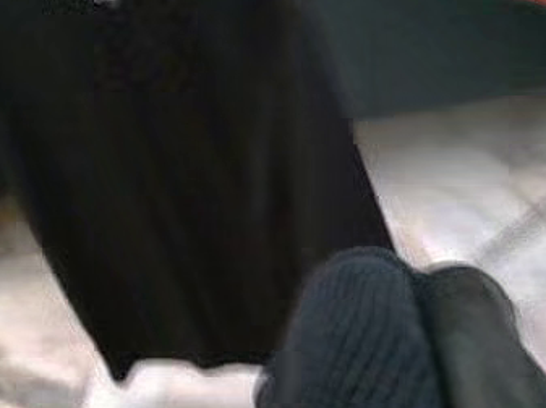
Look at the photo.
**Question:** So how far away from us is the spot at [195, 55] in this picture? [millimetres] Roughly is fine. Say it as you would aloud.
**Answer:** Three hundred ninety-one millimetres.

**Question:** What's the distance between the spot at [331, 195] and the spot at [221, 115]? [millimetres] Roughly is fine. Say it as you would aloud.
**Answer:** Eighty-three millimetres.

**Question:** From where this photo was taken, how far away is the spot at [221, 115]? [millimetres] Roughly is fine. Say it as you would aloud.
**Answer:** Four hundred one millimetres.

